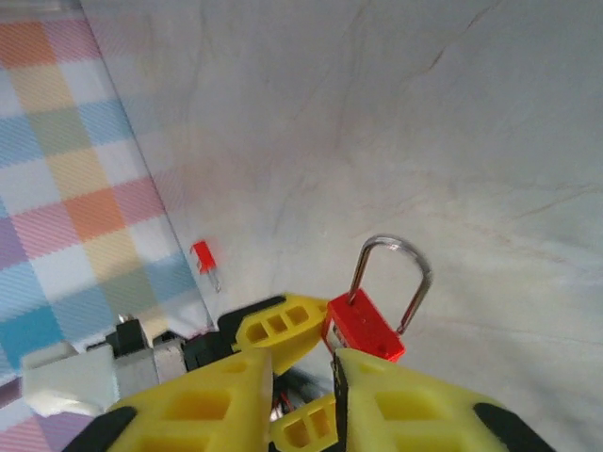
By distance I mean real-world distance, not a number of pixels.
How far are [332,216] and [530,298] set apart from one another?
14.5cm

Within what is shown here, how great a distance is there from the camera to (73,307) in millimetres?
699

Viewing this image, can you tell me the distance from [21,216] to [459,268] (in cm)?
76.2

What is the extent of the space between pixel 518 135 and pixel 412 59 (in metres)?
0.06

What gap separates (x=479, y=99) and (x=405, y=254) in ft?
0.33

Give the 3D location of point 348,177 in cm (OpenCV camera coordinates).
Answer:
(3.5, -3.4, 25.4)

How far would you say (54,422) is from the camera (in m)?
0.65

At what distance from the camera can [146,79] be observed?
54.0cm

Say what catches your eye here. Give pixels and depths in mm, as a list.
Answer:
- key (203,256): 584 mm
- plaid wall (74,189): 721 mm

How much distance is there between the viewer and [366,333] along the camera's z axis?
174 mm

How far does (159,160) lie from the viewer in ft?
2.12

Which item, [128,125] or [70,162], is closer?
[70,162]

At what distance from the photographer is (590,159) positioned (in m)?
0.14

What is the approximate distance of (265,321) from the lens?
19.7 centimetres

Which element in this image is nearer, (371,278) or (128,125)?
(371,278)

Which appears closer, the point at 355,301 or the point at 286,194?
the point at 355,301

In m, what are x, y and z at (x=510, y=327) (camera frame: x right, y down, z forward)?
(0.112, 0.052, 0.192)

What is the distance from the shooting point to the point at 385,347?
0.17 meters
